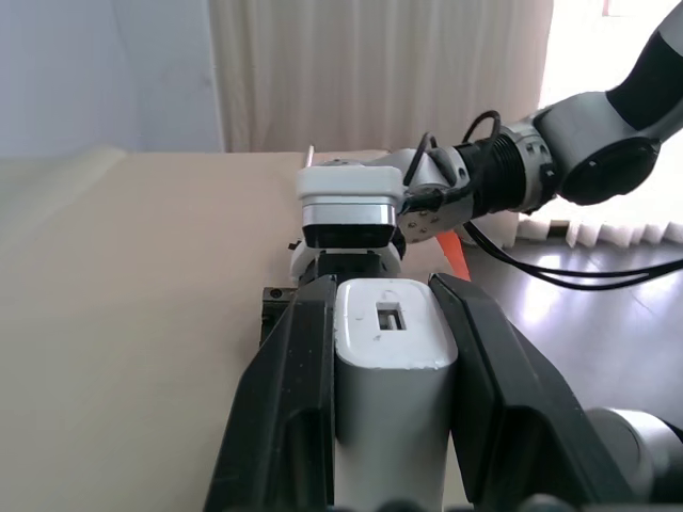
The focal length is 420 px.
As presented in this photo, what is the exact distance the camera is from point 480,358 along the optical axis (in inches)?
2.62

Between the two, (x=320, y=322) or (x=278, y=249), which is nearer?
(x=320, y=322)

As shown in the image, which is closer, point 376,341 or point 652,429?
point 376,341

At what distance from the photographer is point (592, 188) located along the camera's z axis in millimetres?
300

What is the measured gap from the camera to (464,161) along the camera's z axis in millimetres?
297

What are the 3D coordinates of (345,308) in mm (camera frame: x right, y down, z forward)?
(1, 10, 86)

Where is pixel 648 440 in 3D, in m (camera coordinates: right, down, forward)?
(0.234, 0.139, 0.318)

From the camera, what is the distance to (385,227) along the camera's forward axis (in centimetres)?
19.5

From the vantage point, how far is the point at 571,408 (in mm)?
61

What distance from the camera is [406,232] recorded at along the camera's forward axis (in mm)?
307

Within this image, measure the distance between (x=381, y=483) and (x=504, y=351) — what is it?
3.5cm

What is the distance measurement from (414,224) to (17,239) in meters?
0.383

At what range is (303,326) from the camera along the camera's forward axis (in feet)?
0.246

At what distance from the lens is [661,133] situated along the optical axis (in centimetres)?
27.4

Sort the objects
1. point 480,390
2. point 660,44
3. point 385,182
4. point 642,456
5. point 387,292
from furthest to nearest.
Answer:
point 642,456 > point 660,44 > point 385,182 > point 387,292 > point 480,390

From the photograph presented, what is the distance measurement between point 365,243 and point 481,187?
129 mm

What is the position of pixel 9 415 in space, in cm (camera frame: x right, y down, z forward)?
(-17.6, 8.3, 21.9)

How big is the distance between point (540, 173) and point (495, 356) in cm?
26.7

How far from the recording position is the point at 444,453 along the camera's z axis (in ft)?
0.264

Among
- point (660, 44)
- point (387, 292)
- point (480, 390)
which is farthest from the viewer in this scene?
point (660, 44)

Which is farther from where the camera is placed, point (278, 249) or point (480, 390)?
point (278, 249)

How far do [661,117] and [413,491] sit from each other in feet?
0.978

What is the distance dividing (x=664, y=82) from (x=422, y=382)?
28.9cm
